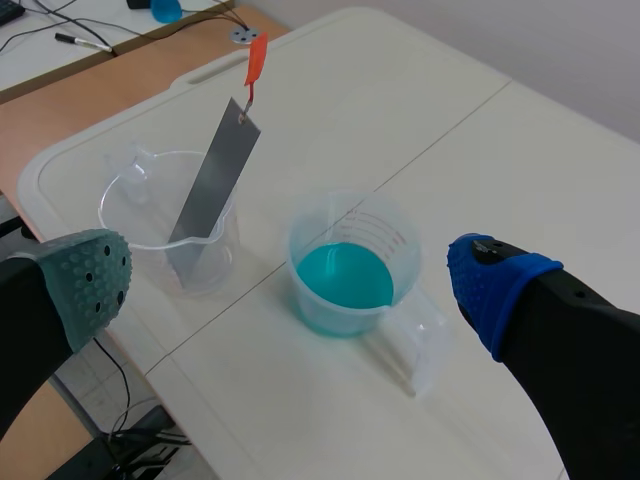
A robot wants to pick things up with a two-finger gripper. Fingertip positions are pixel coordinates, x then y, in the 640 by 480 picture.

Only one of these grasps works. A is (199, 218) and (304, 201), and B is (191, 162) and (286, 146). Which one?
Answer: B

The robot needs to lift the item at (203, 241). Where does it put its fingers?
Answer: [[208, 122], [263, 190]]

